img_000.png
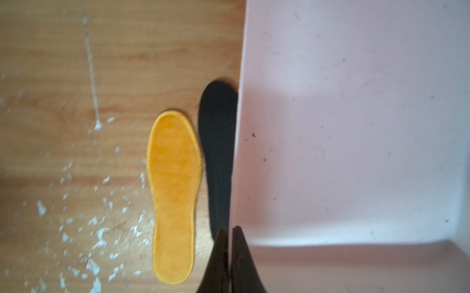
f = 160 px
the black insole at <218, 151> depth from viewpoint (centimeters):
25
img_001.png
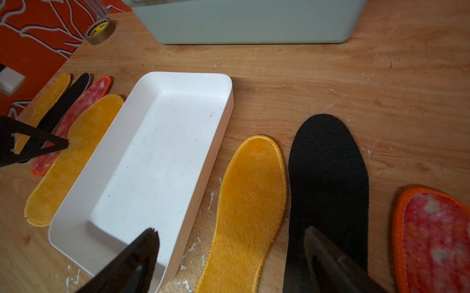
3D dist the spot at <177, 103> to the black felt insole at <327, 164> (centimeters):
25
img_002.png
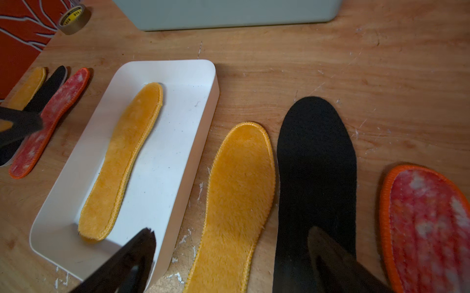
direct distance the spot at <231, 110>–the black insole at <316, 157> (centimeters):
13
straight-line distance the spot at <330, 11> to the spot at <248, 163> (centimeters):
24
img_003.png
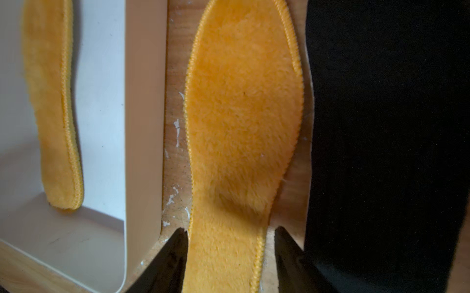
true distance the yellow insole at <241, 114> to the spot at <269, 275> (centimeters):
11
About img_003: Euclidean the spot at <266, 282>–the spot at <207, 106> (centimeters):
13
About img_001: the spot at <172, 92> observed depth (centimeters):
32
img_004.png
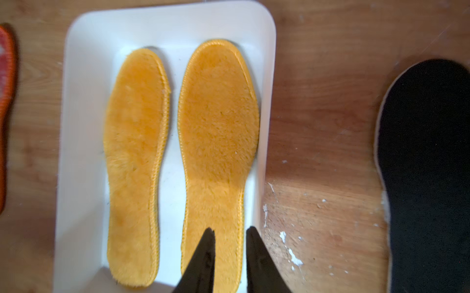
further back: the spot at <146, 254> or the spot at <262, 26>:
spot at <146, 254>
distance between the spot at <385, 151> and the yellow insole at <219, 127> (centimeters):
14
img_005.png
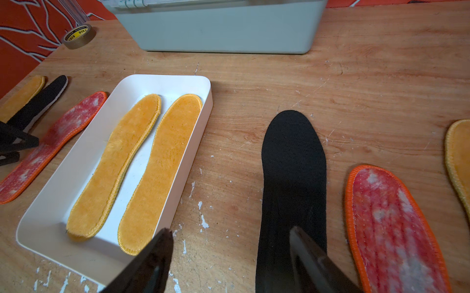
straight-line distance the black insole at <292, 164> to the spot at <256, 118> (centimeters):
9
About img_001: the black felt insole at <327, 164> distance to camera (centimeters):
19
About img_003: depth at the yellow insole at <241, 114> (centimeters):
11
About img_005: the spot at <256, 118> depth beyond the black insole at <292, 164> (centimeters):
5
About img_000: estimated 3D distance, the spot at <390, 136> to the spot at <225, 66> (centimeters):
21
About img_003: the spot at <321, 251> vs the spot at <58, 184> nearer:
spot at <321, 251>
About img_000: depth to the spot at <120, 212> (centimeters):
24
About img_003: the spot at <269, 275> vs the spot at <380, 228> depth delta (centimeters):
3
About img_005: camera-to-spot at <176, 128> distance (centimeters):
27
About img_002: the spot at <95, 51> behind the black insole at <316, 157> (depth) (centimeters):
23
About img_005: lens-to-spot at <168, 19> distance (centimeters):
32
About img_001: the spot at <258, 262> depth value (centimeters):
17
